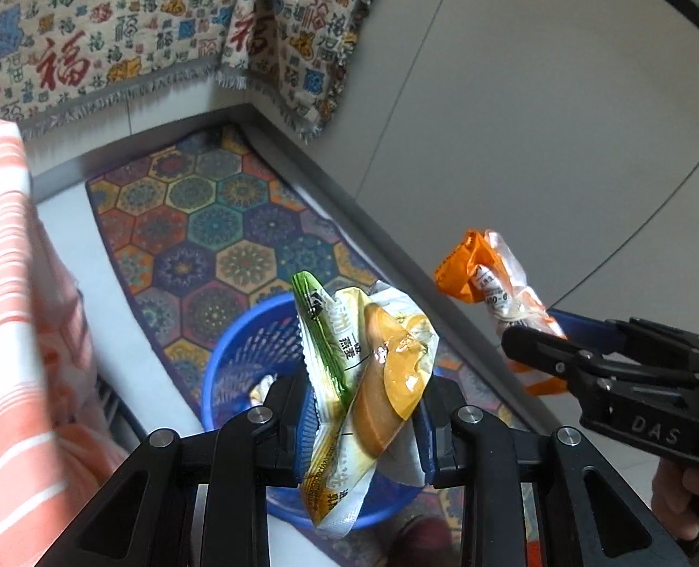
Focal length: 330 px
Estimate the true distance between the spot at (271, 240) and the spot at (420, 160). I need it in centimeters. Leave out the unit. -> 36.1
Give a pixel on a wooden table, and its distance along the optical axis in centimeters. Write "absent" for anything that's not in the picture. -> absent
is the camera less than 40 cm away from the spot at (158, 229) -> no
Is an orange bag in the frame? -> yes
